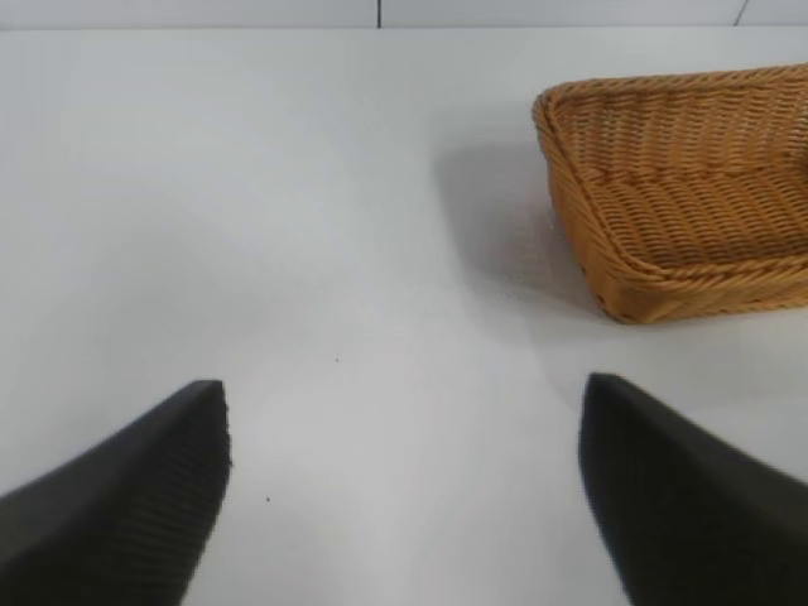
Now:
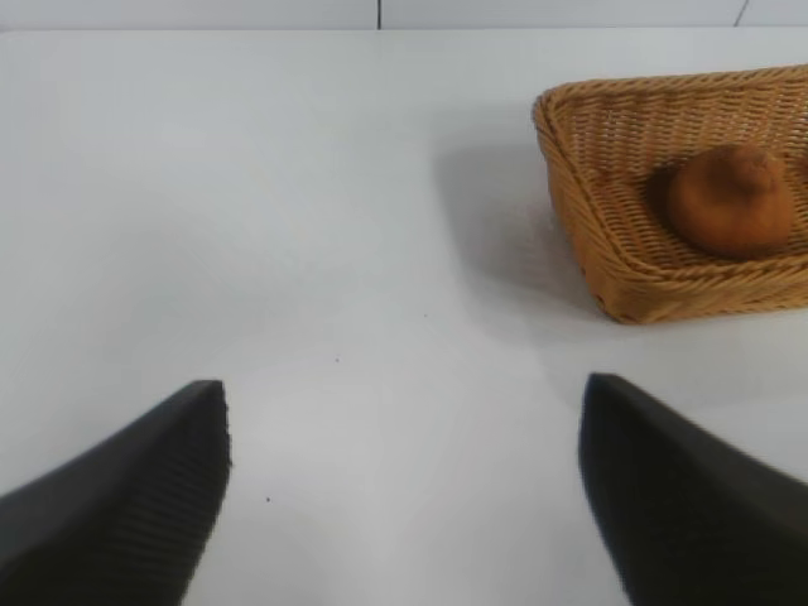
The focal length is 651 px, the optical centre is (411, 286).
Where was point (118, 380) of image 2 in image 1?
[117, 380]
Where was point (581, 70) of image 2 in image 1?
[581, 69]
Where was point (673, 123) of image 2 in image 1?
[674, 122]
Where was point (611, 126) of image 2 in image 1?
[612, 126]
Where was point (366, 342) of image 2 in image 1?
[366, 342]
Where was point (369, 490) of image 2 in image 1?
[369, 490]
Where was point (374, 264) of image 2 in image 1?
[374, 264]
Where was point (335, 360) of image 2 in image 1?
[335, 360]
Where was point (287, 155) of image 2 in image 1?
[286, 155]
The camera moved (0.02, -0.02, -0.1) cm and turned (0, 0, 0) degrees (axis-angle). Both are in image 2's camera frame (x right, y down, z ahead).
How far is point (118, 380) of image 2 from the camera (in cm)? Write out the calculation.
Same point in image 1: (117, 380)
Lens distortion: small
With the camera's turn undone = (117, 380) rotated by (0, 0, 0) degrees = (117, 380)
Parallax in x = 117 - 118 = -1 px, too small to triangulate
Depth by eye: about 39.9 cm
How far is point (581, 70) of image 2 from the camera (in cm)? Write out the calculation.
Same point in image 1: (581, 69)
Lens distortion: small
With the camera's turn undone = (581, 69) rotated by (0, 0, 0) degrees = (581, 69)
Parallax in y = 69 - 70 = -1 px, too small to triangulate
Depth by eye: about 64.6 cm
